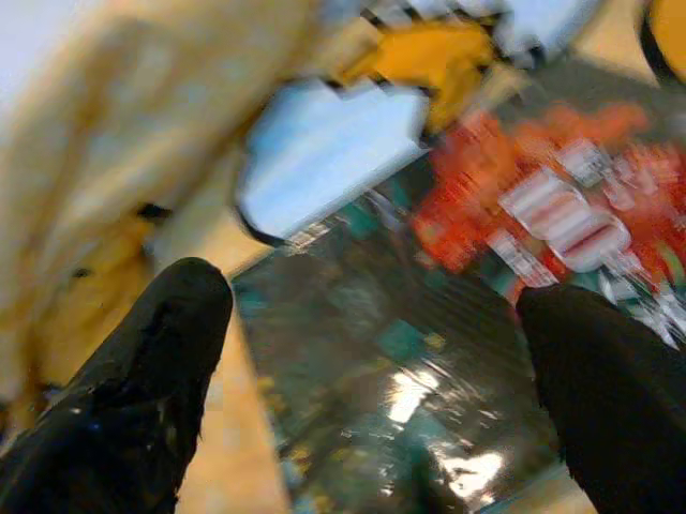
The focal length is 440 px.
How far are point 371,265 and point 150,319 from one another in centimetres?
11.9

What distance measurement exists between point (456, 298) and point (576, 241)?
0.045 metres

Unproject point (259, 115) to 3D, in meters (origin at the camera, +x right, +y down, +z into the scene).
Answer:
(-0.053, -0.088, 0.274)

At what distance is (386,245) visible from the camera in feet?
0.601

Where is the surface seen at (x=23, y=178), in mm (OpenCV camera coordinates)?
(-149, -36, 202)

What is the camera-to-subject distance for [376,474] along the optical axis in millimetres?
146

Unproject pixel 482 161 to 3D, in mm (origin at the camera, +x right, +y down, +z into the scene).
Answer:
(59, -40, 185)

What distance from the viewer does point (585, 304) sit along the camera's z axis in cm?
8.4

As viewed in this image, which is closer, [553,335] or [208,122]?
[553,335]

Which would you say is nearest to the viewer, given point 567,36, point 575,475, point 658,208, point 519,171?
point 575,475

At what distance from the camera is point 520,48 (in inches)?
8.51

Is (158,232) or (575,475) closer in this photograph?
(575,475)

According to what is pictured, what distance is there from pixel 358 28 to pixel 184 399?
0.276 metres

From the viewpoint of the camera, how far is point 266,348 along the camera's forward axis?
18.3cm

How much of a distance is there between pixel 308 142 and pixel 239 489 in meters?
0.172

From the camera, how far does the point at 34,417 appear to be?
8.72 inches

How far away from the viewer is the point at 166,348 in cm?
6.8

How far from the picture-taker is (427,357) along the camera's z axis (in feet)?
0.510

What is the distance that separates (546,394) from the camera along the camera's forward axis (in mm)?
91

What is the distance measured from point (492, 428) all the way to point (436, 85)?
0.168 m

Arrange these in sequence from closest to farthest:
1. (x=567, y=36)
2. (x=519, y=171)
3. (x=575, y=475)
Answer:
(x=575, y=475)
(x=519, y=171)
(x=567, y=36)

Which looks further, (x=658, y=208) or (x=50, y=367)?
(x=50, y=367)

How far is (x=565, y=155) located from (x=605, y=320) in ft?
0.366
